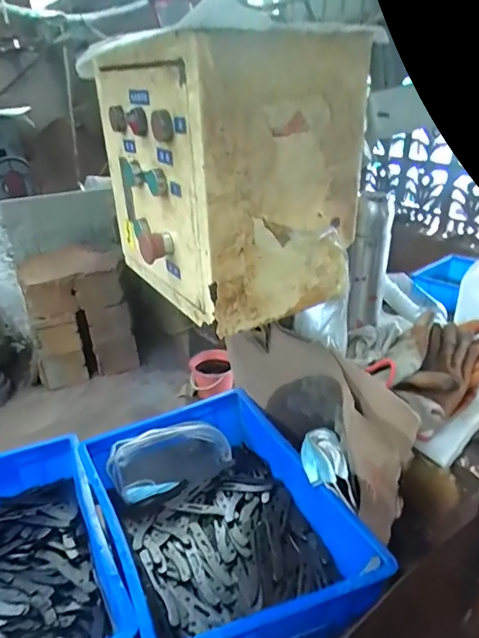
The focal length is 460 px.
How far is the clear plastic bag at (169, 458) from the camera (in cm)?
78.3
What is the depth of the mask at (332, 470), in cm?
65.5
